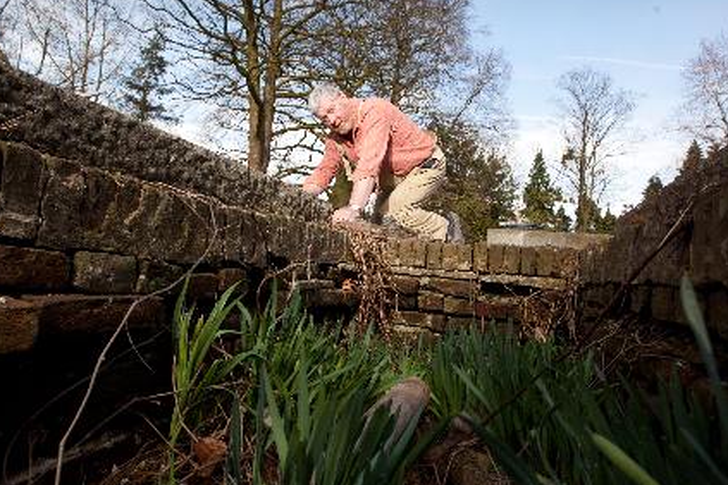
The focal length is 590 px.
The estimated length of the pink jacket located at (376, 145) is 0.67m.
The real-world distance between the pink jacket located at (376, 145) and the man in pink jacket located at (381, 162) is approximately 0.10m.
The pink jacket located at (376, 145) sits 2.79m from the camera.
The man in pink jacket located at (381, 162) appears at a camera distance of 2.85m.
